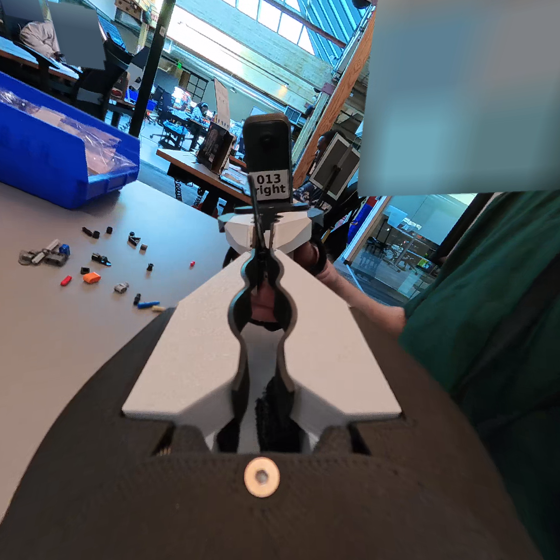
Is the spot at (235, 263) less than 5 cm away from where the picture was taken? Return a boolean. false
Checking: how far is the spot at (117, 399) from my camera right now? 6.4 cm
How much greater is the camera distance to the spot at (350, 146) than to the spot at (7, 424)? 158.6 cm
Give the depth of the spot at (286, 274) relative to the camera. 11.2 cm
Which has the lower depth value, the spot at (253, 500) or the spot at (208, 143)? the spot at (253, 500)
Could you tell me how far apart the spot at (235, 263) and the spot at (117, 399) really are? 6.8 cm
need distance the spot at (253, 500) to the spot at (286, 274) 7.6 cm
